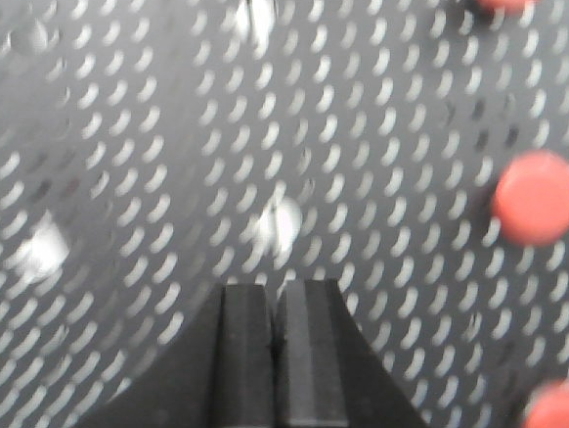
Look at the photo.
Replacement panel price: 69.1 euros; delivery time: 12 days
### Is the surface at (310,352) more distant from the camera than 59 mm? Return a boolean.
True

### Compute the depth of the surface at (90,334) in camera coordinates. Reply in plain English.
The photo places the surface at (90,334) at a depth of 253 mm.

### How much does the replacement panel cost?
The replacement panel costs 69.1 euros.

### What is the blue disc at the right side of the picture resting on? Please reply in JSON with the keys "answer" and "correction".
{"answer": "a dark surface covered in rows of small light marks", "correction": "the disc is red, not blue"}

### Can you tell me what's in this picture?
A blurry close-up shows a dark surface patterned with rows of small light marks, with a few round red pieces on the right, some whitish spots, and a pair of dark gripper fingers at the bottom.

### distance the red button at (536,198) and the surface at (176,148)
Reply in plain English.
The distance from the red button at (536,198) to the surface at (176,148) is 177 mm.

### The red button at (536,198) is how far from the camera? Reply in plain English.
The scene depth at the red button at (536,198) is 231 mm.

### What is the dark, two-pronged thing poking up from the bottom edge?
The gripper's fingers

